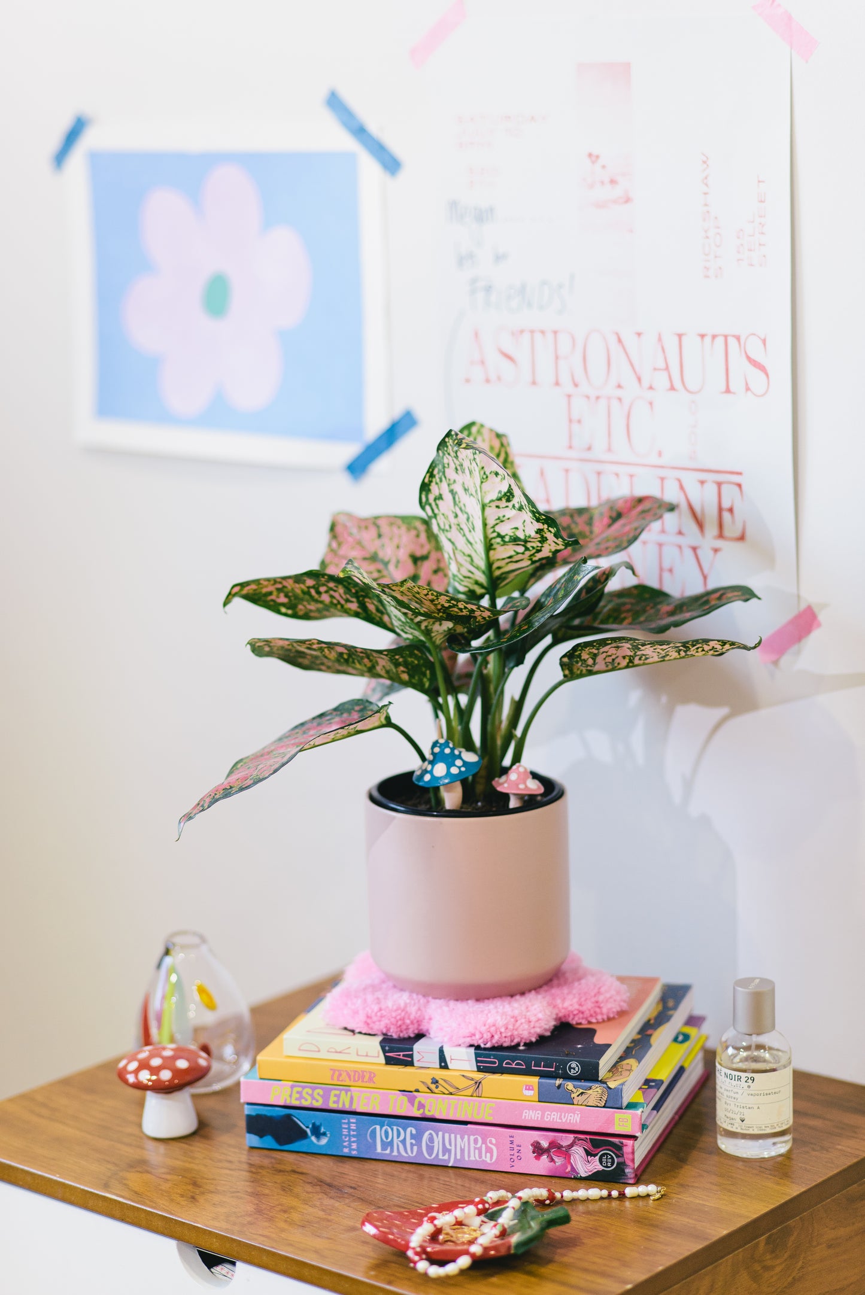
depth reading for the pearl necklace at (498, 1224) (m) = 1.28
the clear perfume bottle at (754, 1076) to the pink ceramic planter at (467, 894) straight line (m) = 0.20
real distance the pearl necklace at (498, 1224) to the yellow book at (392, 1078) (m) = 0.14
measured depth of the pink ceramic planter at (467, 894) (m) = 1.39
